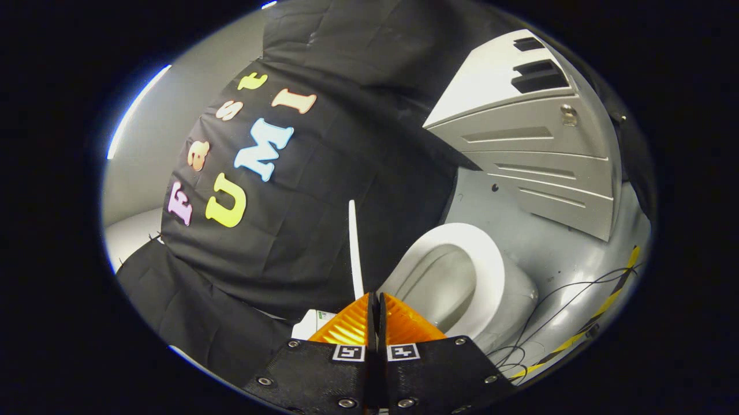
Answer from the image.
1. Which is farther out, the spot at pixel (387, 168) or the spot at pixel (469, 109)?
the spot at pixel (387, 168)
2. How long would a straight line from the spot at pixel (449, 219) to the spot at pixel (279, 148) be?
approx. 114.0 cm
3. If you measured from the camera, would the spot at pixel (335, 292) or the spot at pixel (515, 232) be closer?
the spot at pixel (515, 232)
4. Answer this for the image: the spot at pixel (294, 286) closer to the camera than the spot at pixel (449, 219)? Write 1 for yes and 0 for no.
1
5. how far the spot at pixel (294, 286) from the spot at pixel (387, 168)
approx. 99.8 cm
